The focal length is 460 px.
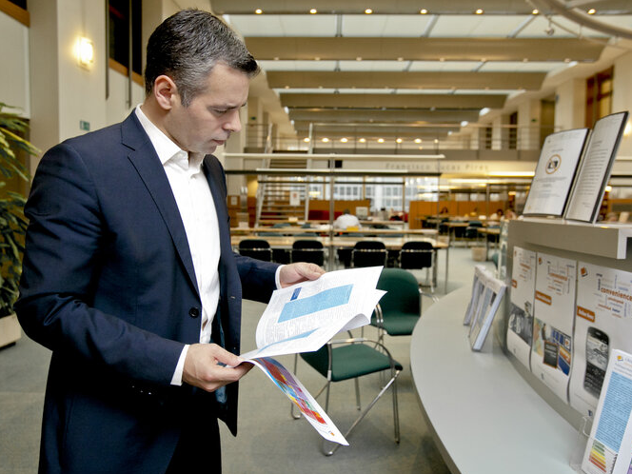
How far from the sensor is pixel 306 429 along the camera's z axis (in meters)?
2.89

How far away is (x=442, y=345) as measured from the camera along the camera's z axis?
2043 millimetres

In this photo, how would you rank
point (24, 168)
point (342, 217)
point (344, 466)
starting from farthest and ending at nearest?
point (342, 217)
point (24, 168)
point (344, 466)

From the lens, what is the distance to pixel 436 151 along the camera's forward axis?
14263 millimetres

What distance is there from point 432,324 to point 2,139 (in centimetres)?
368

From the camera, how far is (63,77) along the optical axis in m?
5.65

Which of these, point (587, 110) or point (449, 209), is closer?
point (587, 110)

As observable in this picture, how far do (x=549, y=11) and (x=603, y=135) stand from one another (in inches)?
73.1

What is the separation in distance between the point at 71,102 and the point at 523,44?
966cm

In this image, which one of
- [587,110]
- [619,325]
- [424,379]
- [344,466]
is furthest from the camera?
[587,110]

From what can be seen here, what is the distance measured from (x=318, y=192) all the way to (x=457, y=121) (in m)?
6.50

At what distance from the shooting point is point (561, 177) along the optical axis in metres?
1.72

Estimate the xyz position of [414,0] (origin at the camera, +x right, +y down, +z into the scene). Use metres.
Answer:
(1.68, -4.05, 7.89)

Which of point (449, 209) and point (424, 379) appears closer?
point (424, 379)

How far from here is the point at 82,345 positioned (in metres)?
0.88

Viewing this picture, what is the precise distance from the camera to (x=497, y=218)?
48.3 ft

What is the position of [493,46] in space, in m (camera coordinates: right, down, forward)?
(4.11, -4.42, 10.66)

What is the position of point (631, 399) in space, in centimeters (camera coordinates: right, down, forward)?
(65, 33, 94)

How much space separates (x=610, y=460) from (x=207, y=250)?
1000 mm

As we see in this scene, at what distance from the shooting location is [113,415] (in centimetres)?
101

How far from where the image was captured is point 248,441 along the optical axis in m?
2.71

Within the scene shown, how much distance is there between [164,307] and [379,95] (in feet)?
54.8

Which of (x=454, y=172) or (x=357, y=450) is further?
(x=454, y=172)
